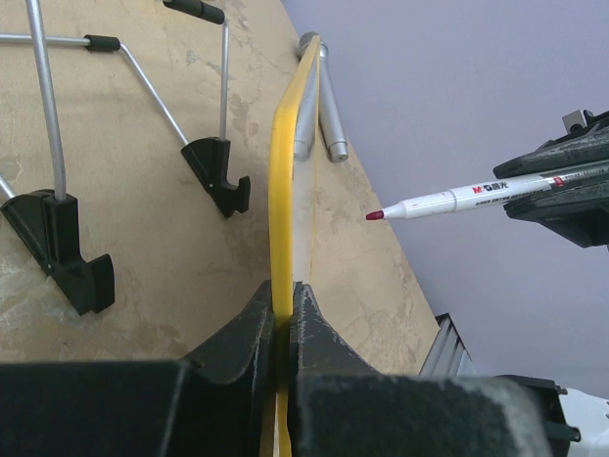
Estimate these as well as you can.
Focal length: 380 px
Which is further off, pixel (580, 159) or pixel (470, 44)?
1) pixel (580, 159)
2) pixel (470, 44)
2
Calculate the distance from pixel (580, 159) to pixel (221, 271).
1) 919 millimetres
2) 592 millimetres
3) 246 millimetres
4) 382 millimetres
3
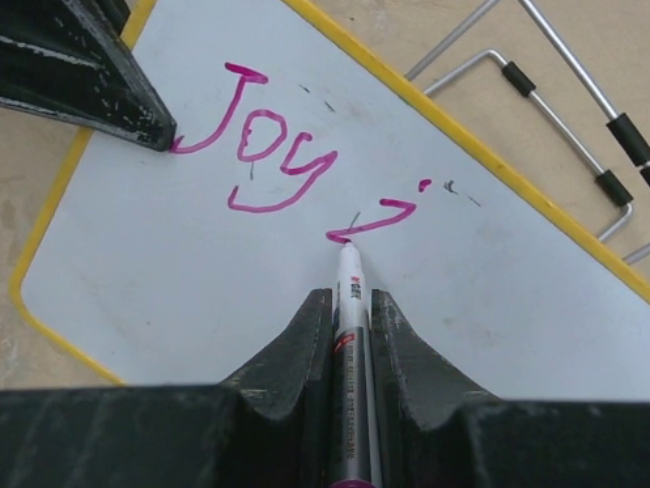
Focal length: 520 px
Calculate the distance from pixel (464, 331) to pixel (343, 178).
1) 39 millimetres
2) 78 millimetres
2
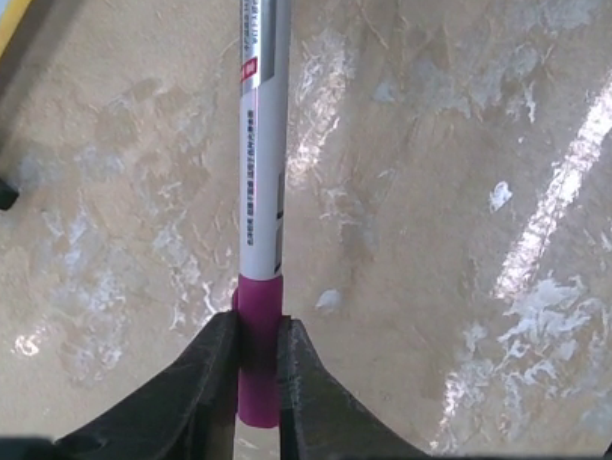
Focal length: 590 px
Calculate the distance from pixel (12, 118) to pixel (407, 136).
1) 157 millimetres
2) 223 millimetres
1
